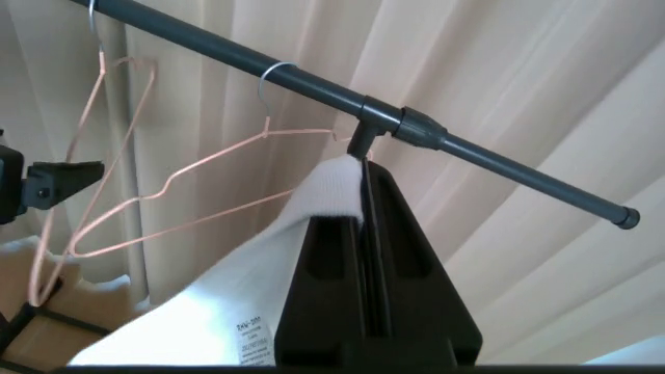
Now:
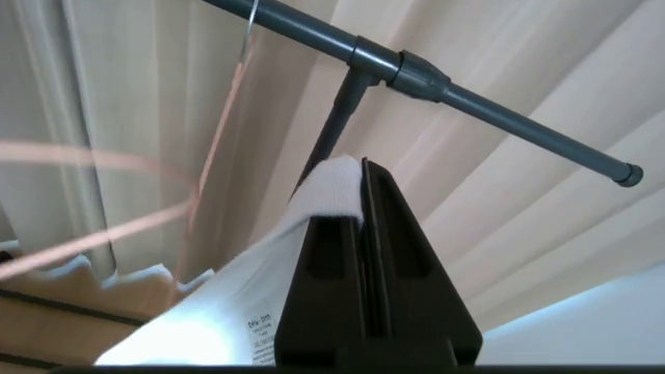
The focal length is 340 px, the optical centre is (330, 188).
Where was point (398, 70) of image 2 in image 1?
[400, 123]
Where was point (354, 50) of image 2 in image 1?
[362, 107]
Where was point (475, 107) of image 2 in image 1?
[470, 155]
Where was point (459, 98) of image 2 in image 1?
[456, 146]
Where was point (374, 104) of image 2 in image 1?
[391, 152]
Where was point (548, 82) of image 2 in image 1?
[558, 130]
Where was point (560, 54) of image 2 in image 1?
[568, 104]
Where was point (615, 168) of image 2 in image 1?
[612, 211]
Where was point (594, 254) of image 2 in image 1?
[628, 304]
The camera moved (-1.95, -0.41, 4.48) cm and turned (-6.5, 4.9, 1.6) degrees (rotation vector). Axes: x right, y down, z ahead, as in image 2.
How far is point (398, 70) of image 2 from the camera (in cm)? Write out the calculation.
Match in image 1: (400, 123)
Lens distortion: small
Corrected for the turn = (400, 123) rotated by (6.5, -4.9, -1.6) degrees = (369, 82)
Shift in x = 369 - 398 = -29 px
Pixels from centre = 369 - 330 = 39 px
Depth = (focal length · move right - pixels from centre · move ahead) / shift = (340 · (-1.95) - 39 · 4.48) / (-29) = (-663 - 174.72) / (-29) = -837.72 / (-29) = 28.9 cm
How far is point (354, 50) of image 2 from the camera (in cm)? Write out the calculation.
Match in image 1: (362, 107)
Lens distortion: small
Corrected for the turn = (362, 107) rotated by (6.5, -4.9, -1.6) degrees = (331, 65)
Shift in x = 331 - 354 = -23 px
Pixels from centre = 331 - 330 = 1 px
Depth = (focal length · move right - pixels from centre · move ahead) / shift = (340 · (-1.95) - 1 · 4.48) / (-23) = (-663 - 4.48) / (-23) = -667.48 / (-23) = 29.0 cm
